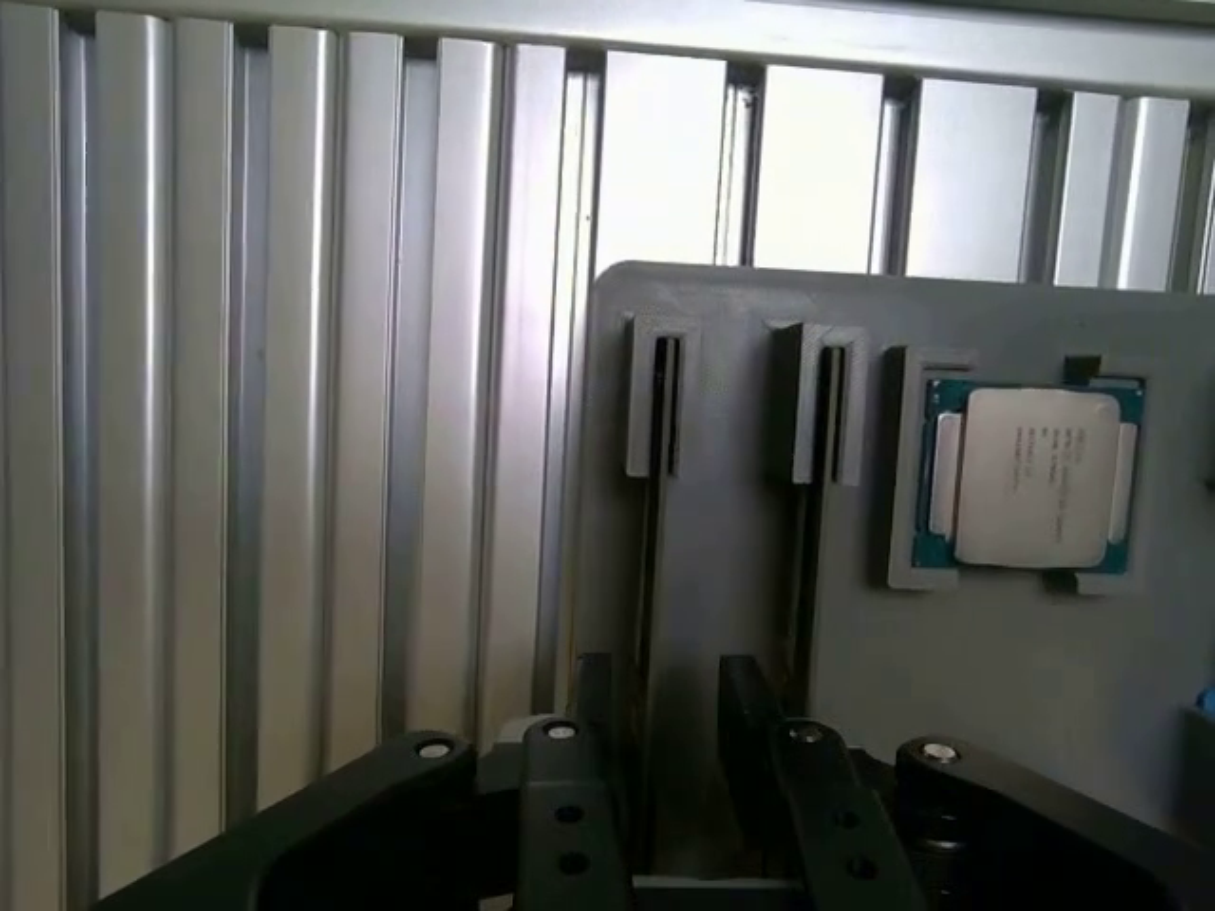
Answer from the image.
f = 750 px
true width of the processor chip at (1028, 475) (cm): 5
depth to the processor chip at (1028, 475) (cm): 17
